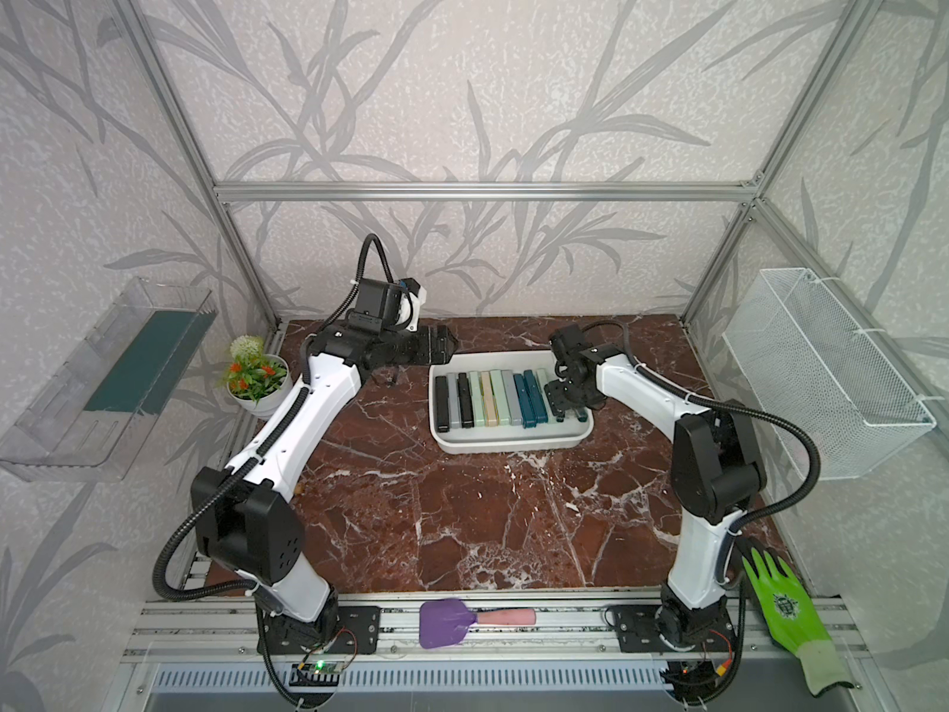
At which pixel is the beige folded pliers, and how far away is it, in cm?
(491, 416), 99.1 cm
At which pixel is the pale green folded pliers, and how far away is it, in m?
(497, 378), 1.060 m
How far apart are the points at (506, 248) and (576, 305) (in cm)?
28.8
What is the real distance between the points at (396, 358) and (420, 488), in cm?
36.2
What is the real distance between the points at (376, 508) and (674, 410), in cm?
60.8
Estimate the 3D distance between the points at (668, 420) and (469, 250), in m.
0.694
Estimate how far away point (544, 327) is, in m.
1.216
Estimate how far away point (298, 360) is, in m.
1.143
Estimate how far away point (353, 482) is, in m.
0.928
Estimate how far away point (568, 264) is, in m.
1.148
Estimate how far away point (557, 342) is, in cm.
81.0
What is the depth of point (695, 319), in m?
1.241
